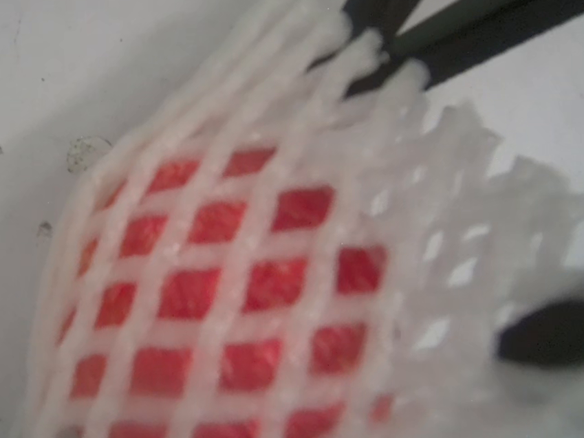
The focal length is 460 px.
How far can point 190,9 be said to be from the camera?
0.135 m

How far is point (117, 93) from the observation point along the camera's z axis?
4.63 inches

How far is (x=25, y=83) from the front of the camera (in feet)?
0.345

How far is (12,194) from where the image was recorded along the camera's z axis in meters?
0.098

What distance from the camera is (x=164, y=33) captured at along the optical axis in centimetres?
12.9

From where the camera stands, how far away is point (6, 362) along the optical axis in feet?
0.299

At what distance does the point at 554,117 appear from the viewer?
20.2 cm

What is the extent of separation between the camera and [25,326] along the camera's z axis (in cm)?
9.4
